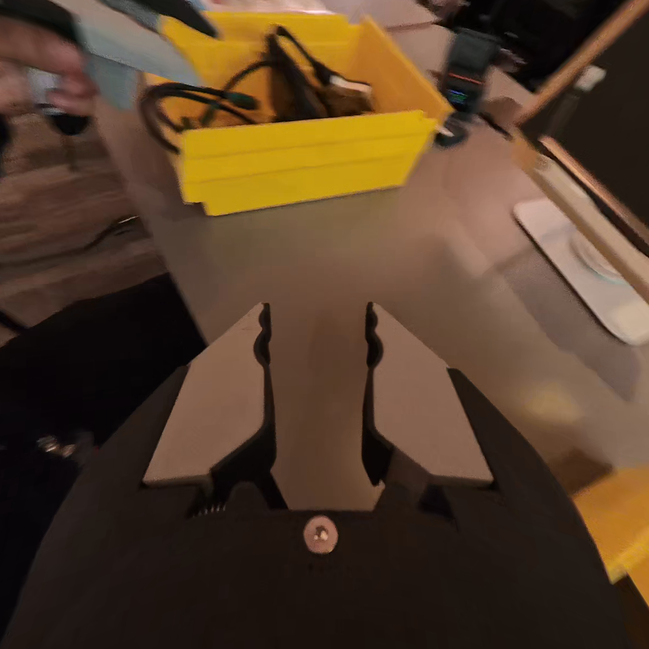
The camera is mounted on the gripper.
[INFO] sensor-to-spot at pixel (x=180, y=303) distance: 20 inches.
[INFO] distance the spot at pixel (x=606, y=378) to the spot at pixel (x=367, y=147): 14 inches.
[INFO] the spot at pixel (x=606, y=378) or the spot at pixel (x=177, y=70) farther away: The spot at pixel (x=606, y=378).
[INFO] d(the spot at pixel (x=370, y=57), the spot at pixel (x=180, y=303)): 18 inches.
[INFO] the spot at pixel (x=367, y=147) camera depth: 13 inches.
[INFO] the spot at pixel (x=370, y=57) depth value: 16 inches.
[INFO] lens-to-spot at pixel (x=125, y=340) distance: 17 inches.
